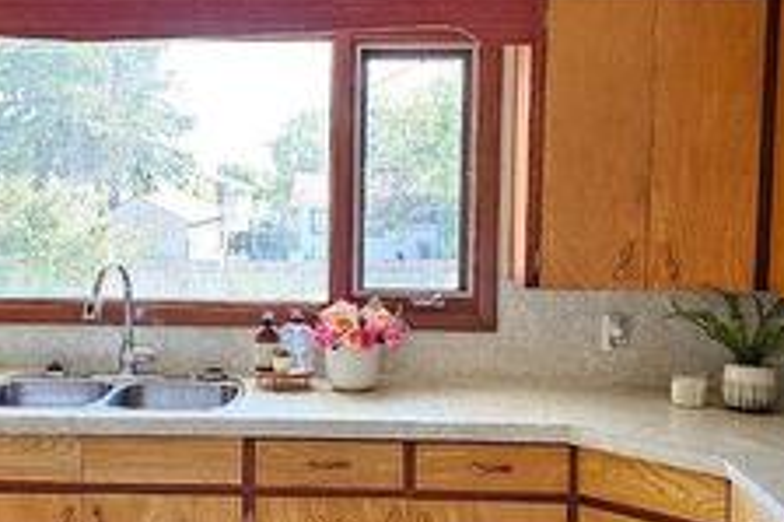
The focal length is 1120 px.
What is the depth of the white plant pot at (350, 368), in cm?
331.8
